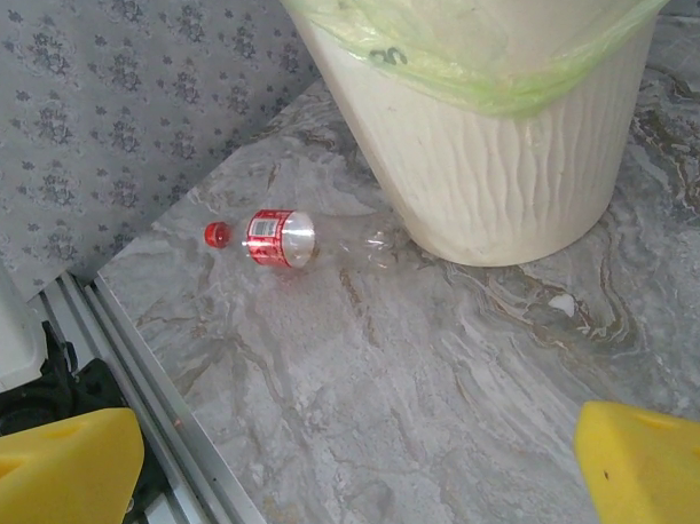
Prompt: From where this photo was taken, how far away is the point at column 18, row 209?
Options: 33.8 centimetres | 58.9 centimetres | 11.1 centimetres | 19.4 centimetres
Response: 58.9 centimetres

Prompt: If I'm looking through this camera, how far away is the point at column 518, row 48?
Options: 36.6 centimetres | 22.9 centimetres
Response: 22.9 centimetres

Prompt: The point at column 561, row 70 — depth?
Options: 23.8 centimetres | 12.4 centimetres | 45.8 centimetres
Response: 23.8 centimetres

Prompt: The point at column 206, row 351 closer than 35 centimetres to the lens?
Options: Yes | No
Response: No

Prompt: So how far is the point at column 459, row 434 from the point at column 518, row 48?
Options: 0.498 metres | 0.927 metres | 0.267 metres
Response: 0.267 metres

